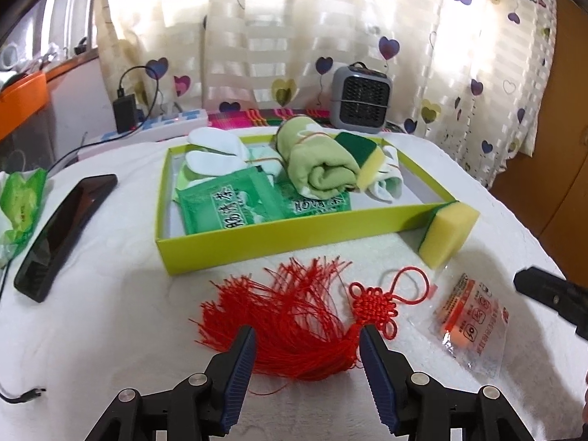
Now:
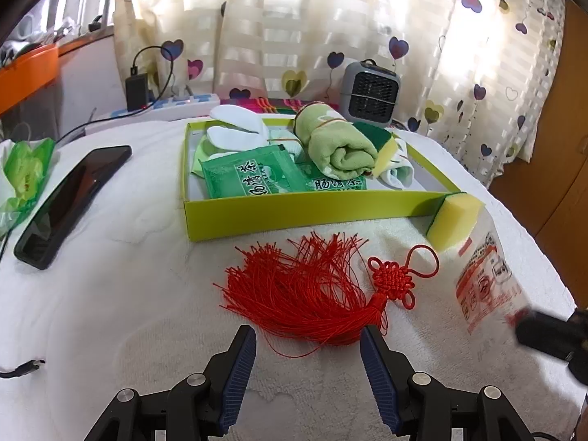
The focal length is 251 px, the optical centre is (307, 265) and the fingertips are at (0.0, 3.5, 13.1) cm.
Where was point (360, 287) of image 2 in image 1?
[339, 317]
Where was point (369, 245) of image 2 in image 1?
[352, 268]
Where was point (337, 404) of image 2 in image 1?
[309, 437]
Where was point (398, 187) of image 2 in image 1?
[387, 200]
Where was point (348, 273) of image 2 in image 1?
[327, 302]
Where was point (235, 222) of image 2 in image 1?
[209, 255]
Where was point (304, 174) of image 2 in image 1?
[283, 196]
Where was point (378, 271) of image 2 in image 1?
[359, 299]
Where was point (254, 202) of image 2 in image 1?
[227, 233]
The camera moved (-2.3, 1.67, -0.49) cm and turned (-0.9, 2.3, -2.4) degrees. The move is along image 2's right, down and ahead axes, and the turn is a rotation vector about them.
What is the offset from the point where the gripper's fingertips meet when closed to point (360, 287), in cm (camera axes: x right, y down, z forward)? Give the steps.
Match in image 1: (339, 317)
Lens distortion: small
With the camera's turn undone = (339, 317) rotated by (0.9, -2.3, 2.4) degrees = (327, 314)
Disparity in x = 327 - 360 = -33 px
Pixels from centre = 327 - 307 = 20 px
Depth = (focal length * move right - pixels from centre * move ahead) / disparity = (251 * (-2.3) - 20 * (-0.49)) / (-33) = (-577.3 - (-9.8)) / (-33) = -567.5 / (-33) = 17.2 cm
Right of the camera = (x - centre x) * depth / focal length = (360 - 307) * 17.2 / 251 = 3.6 cm
Down from the camera = (y - centre y) * depth / focal length = (287 - 265) * 17.2 / 251 = 1.5 cm
Offset = (right, down, depth) - fingertips = (3.6, 1.5, 17.2) - (0.0, 3.5, 13.1) = (3.6, -2.0, 4.1) cm
Between the fingers? no
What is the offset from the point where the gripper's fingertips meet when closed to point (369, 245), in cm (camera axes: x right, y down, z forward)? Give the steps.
Match in image 1: (352, 268)
Lens distortion: small
With the camera's turn undone = (352, 268) rotated by (0.9, -2.3, 2.4) degrees = (342, 266)
Disparity in x = 342 - 369 = -27 px
Pixels from centre = 342 - 307 = 35 px
Depth = (focal length * move right - pixels from centre * move ahead) / disparity = (251 * (-2.3) - 35 * (-0.49)) / (-27) = (-577.3 - (-17.15)) / (-27) = -560.15 / (-27) = 20.7 cm
Right of the camera = (x - centre x) * depth / focal length = (369 - 307) * 20.7 / 251 = 5.1 cm
Down from the camera = (y - centre y) * depth / focal length = (245 - 265) * 20.7 / 251 = -1.6 cm
Offset = (right, down, depth) - fingertips = (5.1, -1.6, 20.7) - (0.0, 3.5, 13.1) = (5.1, -5.1, 7.6) cm
Between the fingers? no
